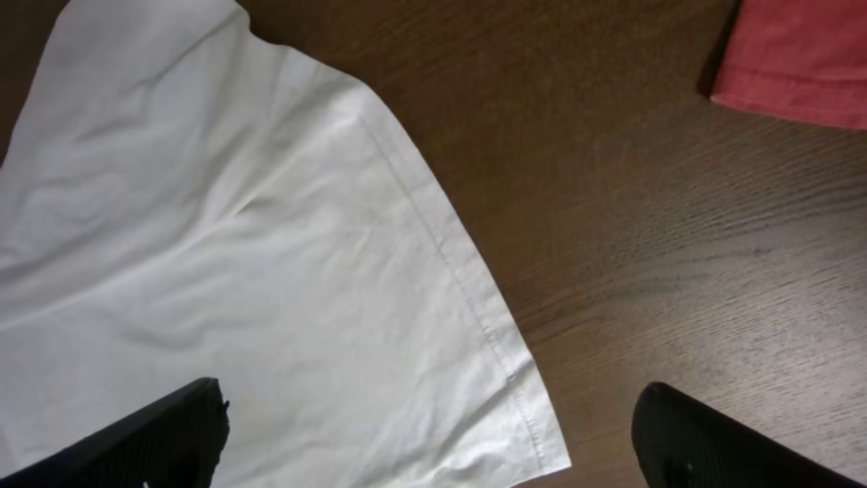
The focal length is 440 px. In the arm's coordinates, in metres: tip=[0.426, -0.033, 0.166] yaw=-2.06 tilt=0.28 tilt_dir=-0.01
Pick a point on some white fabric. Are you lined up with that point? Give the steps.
White fabric: at (236, 244)
Where the gripper would land: (469, 249)
Gap right in the image ≈ -0.153 m
Gap up in the image ≈ -0.002 m
Image right, in the arm's axes = (cos(yaw), sin(yaw)) = (cos(-2.06), sin(-2.06)) = (-0.470, -0.883)
Image up, in the arm's axes = (-sin(yaw), cos(yaw)) = (0.883, -0.470)
Move = gap right * image right + gap up * image up = -0.153 * (-0.470, -0.883) + (-0.002) * (0.883, -0.470) = (0.070, 0.136) m
Goal = tip + move = (0.426, -0.033) + (0.070, 0.136) = (0.496, 0.103) m
Distance to move = sqrt(0.070^2 + 0.136^2) = 0.153 m
Lined up (within 0.02 m)? 0.153 >= 0.02, so no
